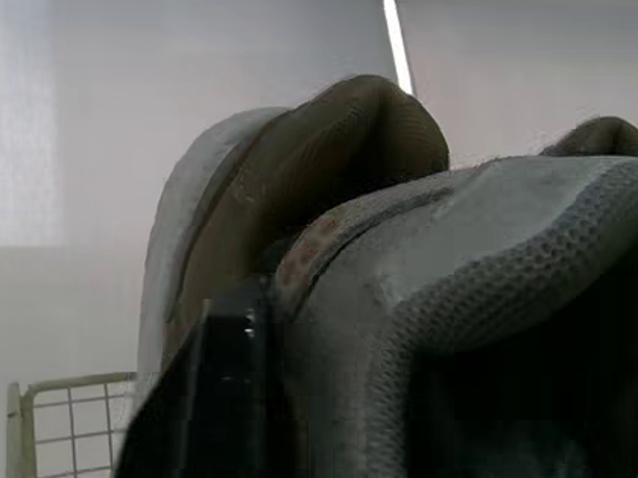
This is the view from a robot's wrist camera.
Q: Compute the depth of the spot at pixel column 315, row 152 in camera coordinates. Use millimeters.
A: 128
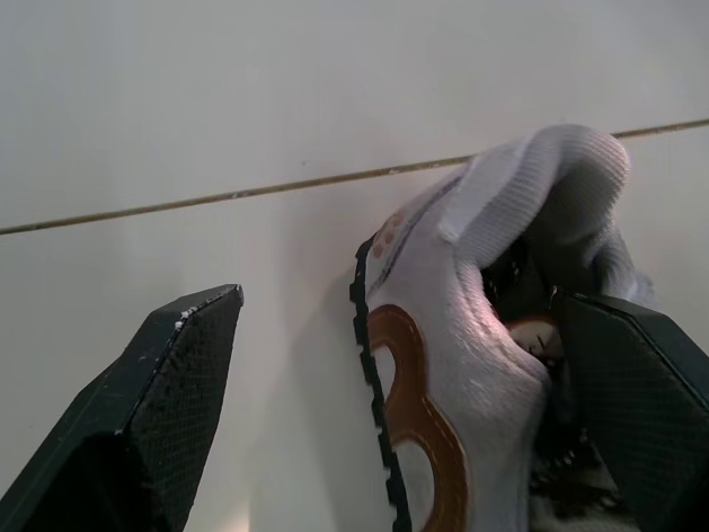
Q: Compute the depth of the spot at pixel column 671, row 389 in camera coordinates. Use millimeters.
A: 65
